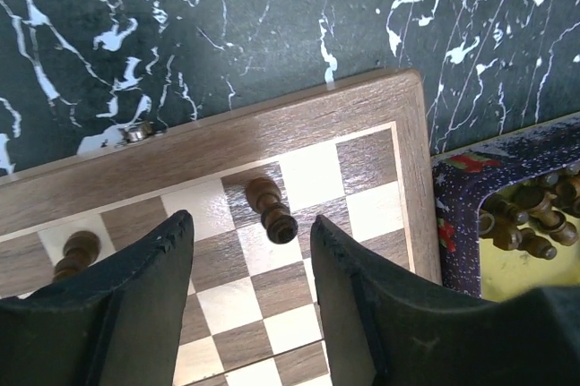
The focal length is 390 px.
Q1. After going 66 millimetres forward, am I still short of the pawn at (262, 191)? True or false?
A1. false

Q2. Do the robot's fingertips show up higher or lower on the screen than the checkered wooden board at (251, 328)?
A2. higher

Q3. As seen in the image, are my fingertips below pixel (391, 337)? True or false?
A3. false

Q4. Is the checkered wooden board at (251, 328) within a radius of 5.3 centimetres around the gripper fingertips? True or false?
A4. false

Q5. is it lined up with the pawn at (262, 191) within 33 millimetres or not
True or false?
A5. true

